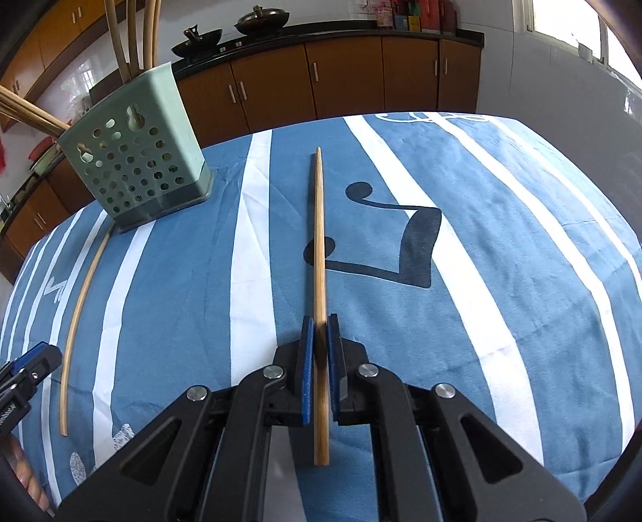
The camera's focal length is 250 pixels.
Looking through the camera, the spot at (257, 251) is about 0.172 m away.
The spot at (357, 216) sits 0.182 m from the camera.
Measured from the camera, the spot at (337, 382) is 0.076 m away.
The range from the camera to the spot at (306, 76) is 1.022 m.
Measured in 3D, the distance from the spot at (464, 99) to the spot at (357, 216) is 1.760 m.
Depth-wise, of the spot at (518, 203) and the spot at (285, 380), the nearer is the spot at (285, 380).
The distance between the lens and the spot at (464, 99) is 1.209 m.
